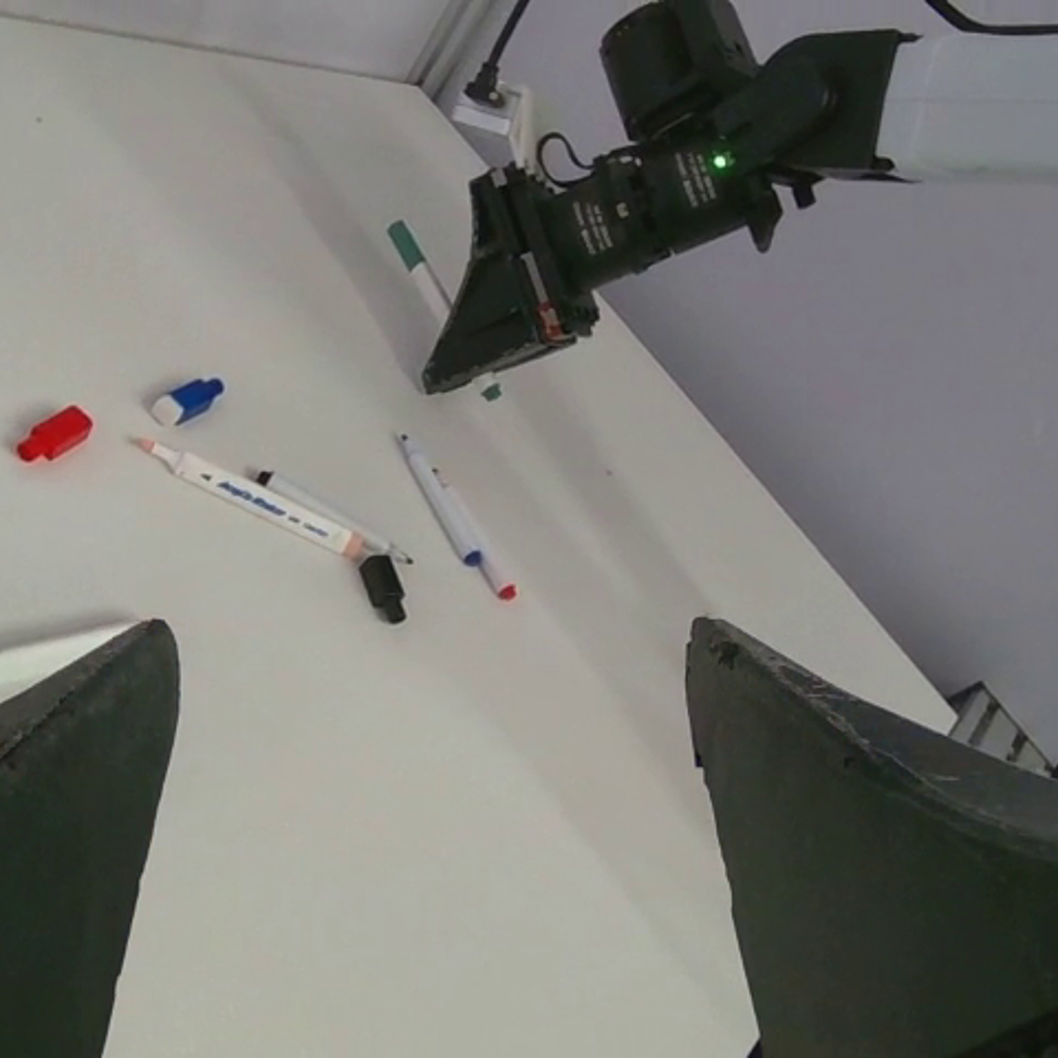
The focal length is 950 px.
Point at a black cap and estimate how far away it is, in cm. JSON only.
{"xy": [380, 571], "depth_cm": 44.8}
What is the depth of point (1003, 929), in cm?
6.6
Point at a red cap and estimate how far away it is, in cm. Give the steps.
Location: (62, 430)
Edge pixels: (19, 457), (88, 417)
Size in the image = √((88 - 19)² + (457 - 417)²) = 80 px
Physical size ≈ 3.3 cm
Depth = focal length · physical size / size in the image = 950 · 3.3 / 80 = 39.2 cm
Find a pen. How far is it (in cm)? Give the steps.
Location: (192, 468)
Edge pixels: (136, 444), (364, 550)
Size in the image = √((364 - 136)² + (550 - 444)²) = 251 px
Physical size ≈ 11.5 cm
Depth = focal length · physical size / size in the image = 950 · 11.5 / 251 = 43.5 cm
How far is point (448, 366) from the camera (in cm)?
55.6
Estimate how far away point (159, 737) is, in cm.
13.9
